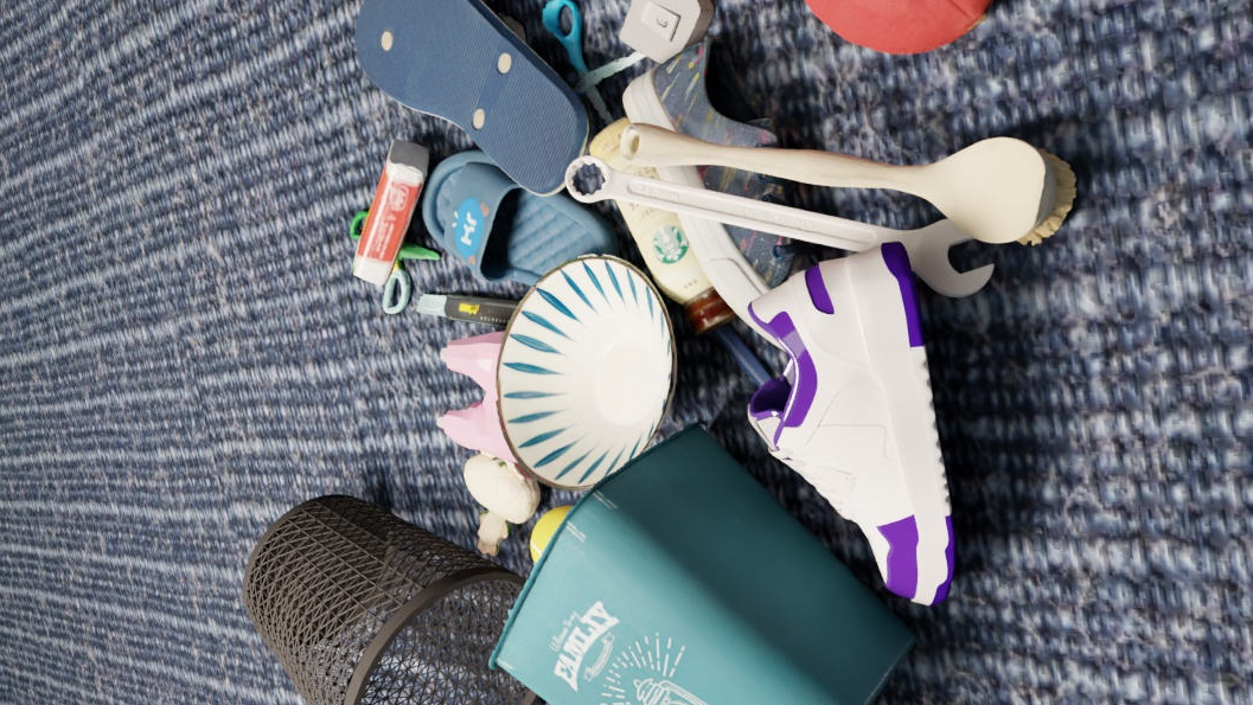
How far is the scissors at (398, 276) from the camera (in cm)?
103.3
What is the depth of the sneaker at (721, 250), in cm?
72.5
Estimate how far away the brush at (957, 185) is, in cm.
65.5
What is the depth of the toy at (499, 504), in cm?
97.8
